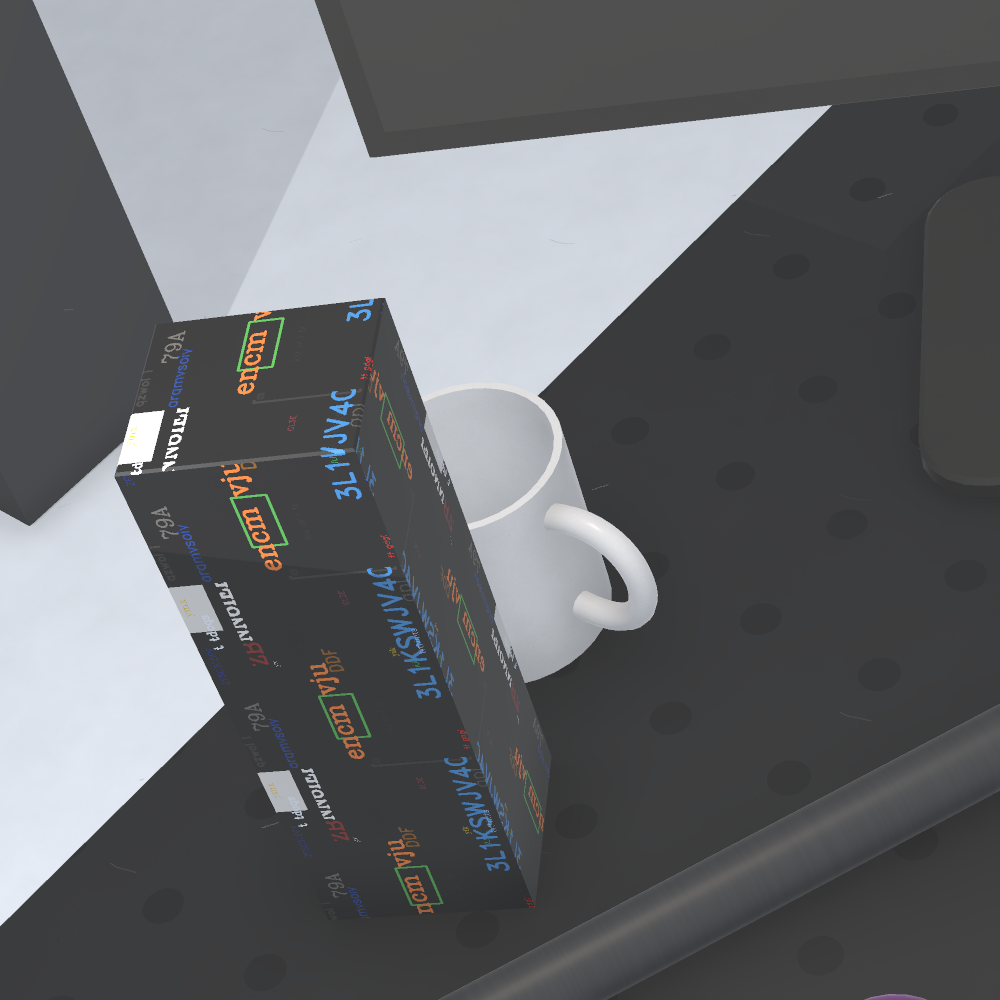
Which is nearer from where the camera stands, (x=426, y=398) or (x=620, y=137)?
(x=426, y=398)

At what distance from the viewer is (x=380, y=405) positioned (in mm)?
798

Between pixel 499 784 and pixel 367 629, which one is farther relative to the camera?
pixel 499 784

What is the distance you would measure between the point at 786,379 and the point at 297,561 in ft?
1.037

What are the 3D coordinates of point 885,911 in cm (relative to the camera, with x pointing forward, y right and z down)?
(88.5, 12.3, 13.1)

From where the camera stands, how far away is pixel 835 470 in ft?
3.364

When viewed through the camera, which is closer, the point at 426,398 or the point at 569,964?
the point at 569,964

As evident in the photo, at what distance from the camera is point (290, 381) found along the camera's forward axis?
2.612 feet

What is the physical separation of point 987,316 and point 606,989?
321mm

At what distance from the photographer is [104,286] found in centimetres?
234.6

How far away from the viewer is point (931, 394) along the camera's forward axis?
1027 millimetres

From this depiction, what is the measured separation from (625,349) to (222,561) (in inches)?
12.91

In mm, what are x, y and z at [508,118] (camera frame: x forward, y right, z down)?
(1000, 3, -137)

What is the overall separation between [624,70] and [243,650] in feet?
0.885

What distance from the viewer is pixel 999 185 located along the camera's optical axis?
1098 millimetres

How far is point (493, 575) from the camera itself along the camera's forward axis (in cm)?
95.0

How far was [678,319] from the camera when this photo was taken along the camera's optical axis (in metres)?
1.104
